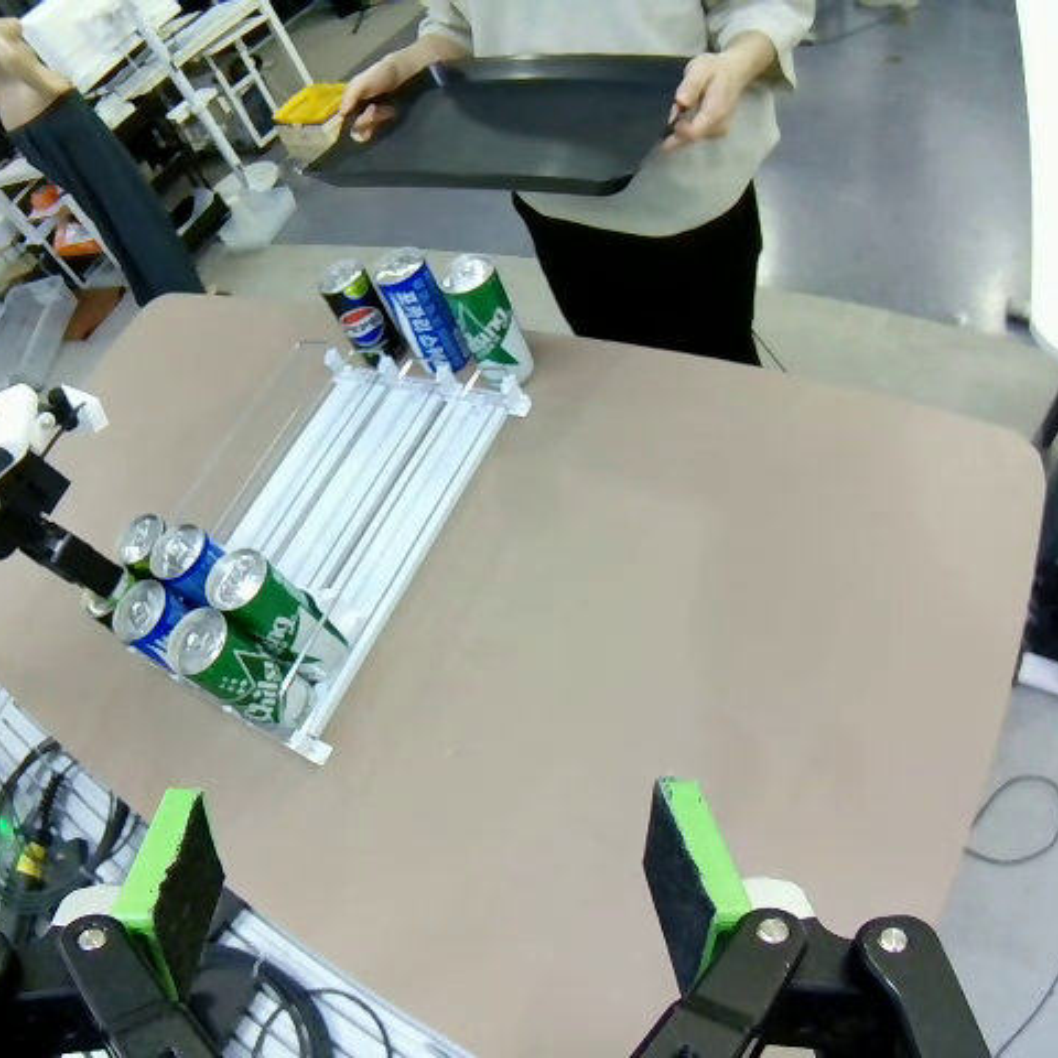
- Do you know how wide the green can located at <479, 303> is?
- Approx. 0.050 m
